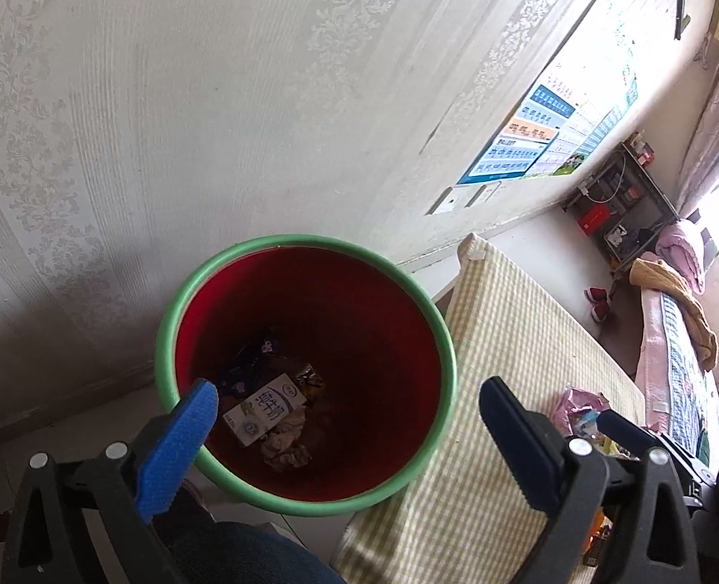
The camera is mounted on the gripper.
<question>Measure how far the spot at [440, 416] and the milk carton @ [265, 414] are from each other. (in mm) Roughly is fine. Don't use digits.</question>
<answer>Two hundred forty-four millimetres.</answer>
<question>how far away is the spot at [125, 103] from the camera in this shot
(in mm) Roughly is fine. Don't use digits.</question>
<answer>One hundred fifty-six millimetres.</answer>
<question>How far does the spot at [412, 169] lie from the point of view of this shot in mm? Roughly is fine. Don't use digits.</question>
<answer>Four hundred eighty-six millimetres.</answer>
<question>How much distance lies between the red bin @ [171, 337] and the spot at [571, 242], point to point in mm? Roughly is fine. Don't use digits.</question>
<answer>Two thousand two hundred twenty-four millimetres.</answer>
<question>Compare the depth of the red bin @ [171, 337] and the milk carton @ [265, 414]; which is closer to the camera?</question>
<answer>The red bin.</answer>
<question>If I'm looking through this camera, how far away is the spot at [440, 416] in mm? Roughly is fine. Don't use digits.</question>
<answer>Two hundred fifty-one millimetres.</answer>
